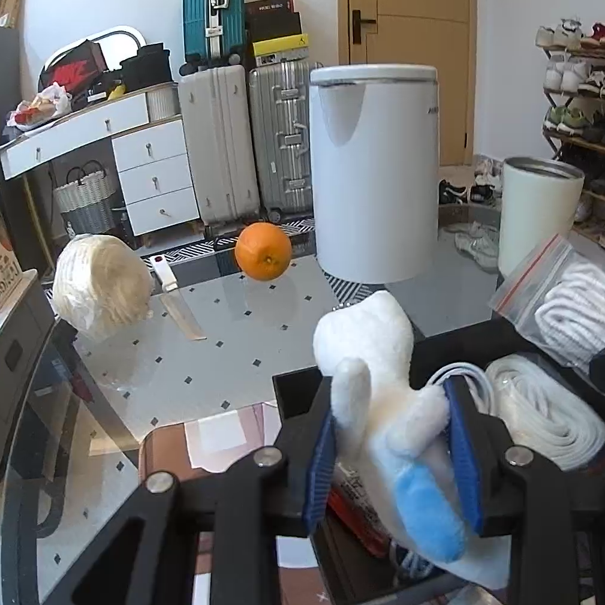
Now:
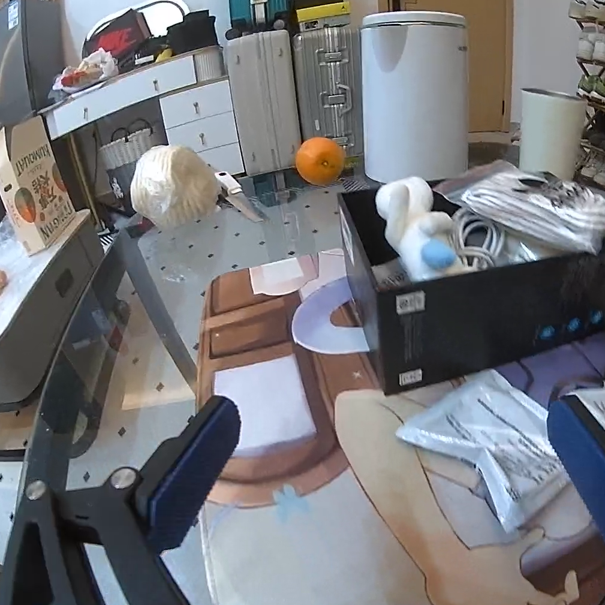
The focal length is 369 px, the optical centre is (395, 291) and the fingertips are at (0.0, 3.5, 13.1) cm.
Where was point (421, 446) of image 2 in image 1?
out of view
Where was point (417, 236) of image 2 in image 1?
[389, 459]
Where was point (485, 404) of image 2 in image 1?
out of view
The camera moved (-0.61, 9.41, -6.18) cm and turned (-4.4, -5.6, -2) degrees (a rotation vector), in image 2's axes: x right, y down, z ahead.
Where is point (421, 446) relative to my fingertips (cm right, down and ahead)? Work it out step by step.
In image 1: out of view, so can't triangulate
Estimated depth ~ 16.7 cm
Right of the camera ~ 1.3 cm
Down from the camera ~ 7.5 cm
Offset = (right, down, depth) - fingertips = (1.3, 7.5, 16.7) - (0.0, 3.5, 13.1) = (1.3, 4.0, 3.6) cm
Between the fingers? no
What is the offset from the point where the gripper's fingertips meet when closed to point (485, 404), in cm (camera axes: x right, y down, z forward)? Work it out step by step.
In image 1: out of view, so can't triangulate
Estimated depth ~ 18.4 cm
Right of the camera ~ 4.8 cm
Down from the camera ~ 6.0 cm
Offset = (right, down, depth) - fingertips = (4.8, 6.0, 18.4) - (0.0, 3.5, 13.1) = (4.8, 2.5, 5.3) cm
Between the fingers? no
